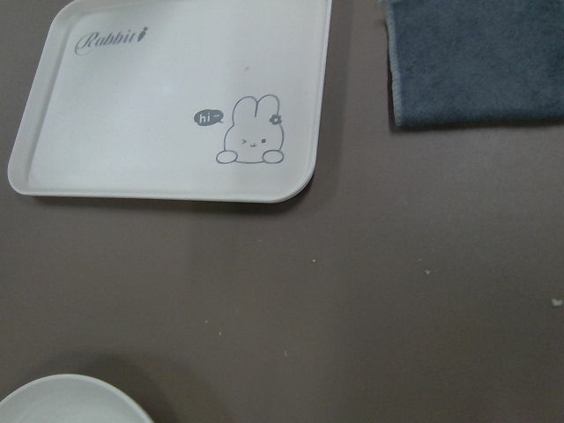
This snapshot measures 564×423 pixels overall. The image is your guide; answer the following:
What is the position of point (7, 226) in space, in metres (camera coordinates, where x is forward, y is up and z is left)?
(0.392, -0.015, 0.266)

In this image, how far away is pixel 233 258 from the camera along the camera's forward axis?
1.044ft

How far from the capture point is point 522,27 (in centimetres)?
29.6

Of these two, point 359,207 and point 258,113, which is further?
point 258,113

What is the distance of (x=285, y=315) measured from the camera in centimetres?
29.5

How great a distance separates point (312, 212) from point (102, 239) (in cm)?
18.8

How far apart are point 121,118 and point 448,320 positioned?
1.081 feet

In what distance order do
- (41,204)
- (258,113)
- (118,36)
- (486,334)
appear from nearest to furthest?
(486,334) → (258,113) → (41,204) → (118,36)

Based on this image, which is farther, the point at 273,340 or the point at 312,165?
the point at 312,165

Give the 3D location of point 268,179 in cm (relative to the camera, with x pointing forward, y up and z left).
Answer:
(32.6, 2.5, 1.2)

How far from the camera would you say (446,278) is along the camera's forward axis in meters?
0.27

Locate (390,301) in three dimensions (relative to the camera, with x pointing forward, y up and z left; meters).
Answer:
(0.278, -0.063, -0.073)

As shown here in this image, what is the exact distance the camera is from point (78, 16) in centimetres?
44.6

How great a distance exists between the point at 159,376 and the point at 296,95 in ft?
0.81

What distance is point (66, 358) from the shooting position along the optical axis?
1.098ft

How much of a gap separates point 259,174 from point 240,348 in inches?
5.28

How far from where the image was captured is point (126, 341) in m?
0.32

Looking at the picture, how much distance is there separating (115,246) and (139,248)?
2.4cm

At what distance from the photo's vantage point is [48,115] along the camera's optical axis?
416 mm

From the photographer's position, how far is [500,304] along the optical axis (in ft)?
0.85

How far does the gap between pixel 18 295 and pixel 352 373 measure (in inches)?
11.84

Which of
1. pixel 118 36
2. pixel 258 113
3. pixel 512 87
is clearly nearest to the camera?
pixel 512 87
